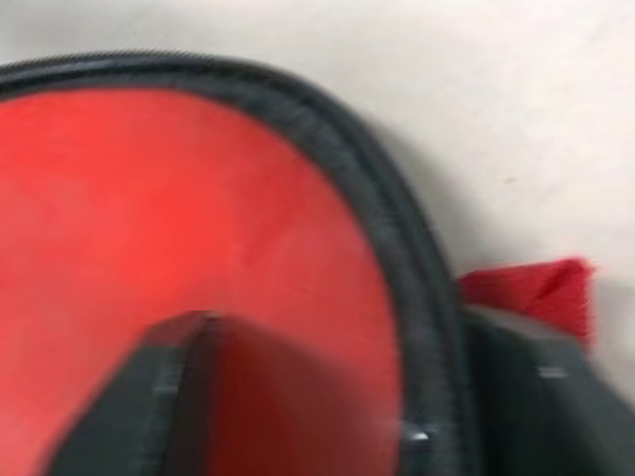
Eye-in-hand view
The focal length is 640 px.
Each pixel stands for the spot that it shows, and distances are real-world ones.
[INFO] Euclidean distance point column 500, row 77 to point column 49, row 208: 3.9 in.
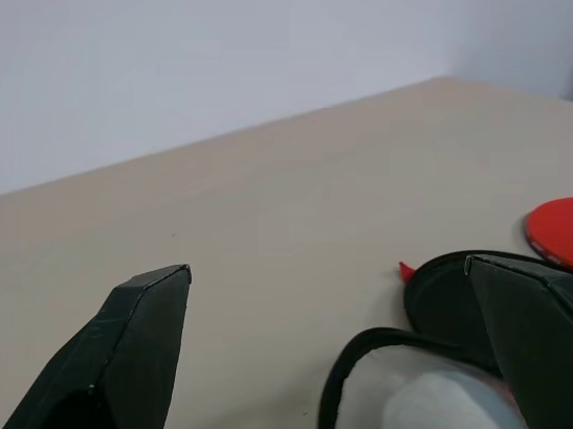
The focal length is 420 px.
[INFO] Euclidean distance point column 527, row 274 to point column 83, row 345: 3.2 in.
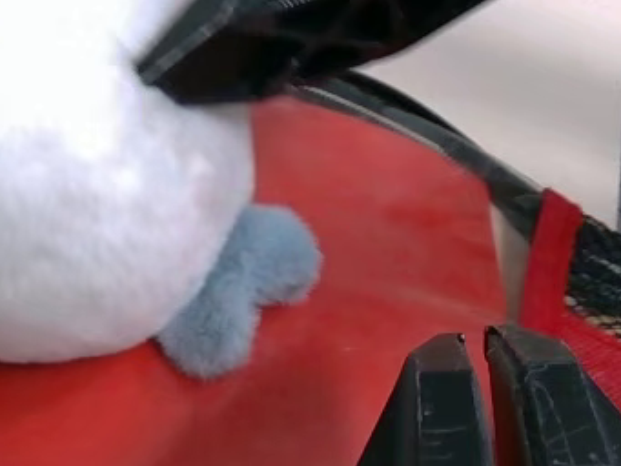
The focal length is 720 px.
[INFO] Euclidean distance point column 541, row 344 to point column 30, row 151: 2.9 in.
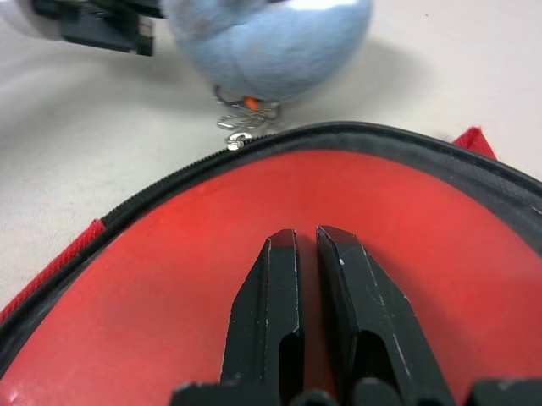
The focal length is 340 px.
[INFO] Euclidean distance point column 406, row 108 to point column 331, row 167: 2.5 in.
